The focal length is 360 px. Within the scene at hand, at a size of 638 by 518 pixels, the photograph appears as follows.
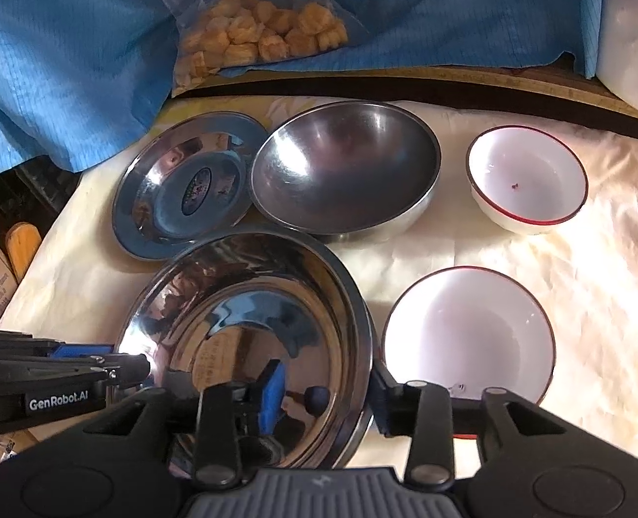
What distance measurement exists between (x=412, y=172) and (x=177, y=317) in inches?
6.15

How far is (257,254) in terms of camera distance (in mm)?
180

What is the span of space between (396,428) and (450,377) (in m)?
0.087

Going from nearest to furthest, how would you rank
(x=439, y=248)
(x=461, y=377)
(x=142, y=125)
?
1. (x=461, y=377)
2. (x=439, y=248)
3. (x=142, y=125)

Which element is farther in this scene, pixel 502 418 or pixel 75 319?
pixel 75 319

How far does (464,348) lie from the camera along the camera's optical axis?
170 millimetres

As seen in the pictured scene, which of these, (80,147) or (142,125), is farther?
(142,125)

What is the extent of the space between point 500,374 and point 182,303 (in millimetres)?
171

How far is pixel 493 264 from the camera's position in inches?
7.73

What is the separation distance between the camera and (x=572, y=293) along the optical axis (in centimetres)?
17.1

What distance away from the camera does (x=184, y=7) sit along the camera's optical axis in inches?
11.26

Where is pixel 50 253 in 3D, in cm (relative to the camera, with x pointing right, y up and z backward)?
(-27.2, 0.9, -29.6)

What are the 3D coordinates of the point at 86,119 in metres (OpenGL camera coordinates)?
(-0.236, 0.145, -0.295)

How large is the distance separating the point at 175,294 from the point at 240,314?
0.130ft

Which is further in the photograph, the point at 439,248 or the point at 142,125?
the point at 142,125

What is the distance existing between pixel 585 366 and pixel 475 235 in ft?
0.339

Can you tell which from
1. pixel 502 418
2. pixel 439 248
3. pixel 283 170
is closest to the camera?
pixel 502 418

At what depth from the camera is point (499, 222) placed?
0.625 ft

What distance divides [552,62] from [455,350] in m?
0.227

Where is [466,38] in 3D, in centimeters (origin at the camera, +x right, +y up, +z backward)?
(11.6, 17.7, -23.2)

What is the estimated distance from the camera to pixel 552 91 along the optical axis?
201mm

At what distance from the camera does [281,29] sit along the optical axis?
0.268 m

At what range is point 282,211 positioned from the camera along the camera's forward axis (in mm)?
216
